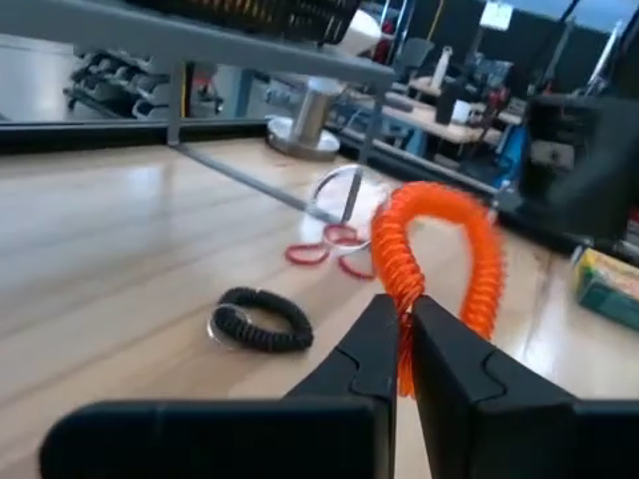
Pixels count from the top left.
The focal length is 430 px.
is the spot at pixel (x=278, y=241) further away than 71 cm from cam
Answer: nope
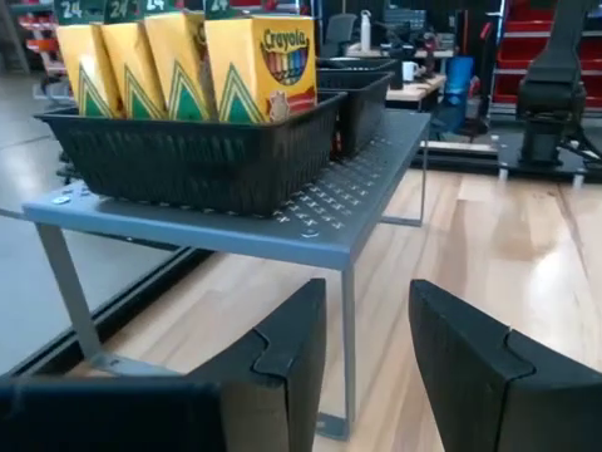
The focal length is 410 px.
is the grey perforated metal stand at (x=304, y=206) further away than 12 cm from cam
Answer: yep
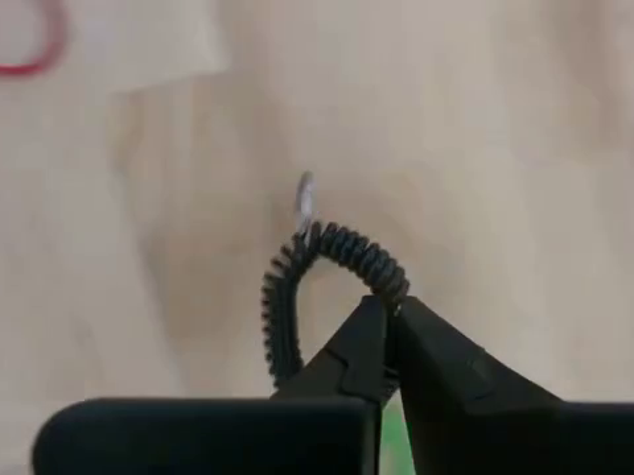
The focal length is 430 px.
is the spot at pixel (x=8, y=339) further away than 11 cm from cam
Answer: yep
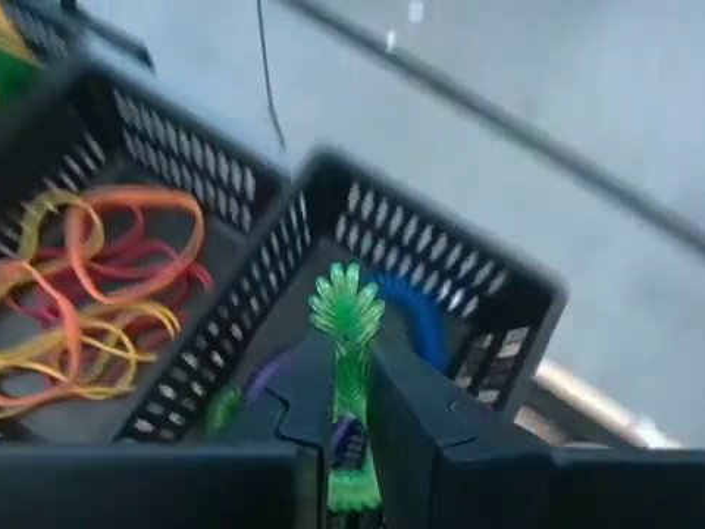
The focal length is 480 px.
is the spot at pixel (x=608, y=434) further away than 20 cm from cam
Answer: yep
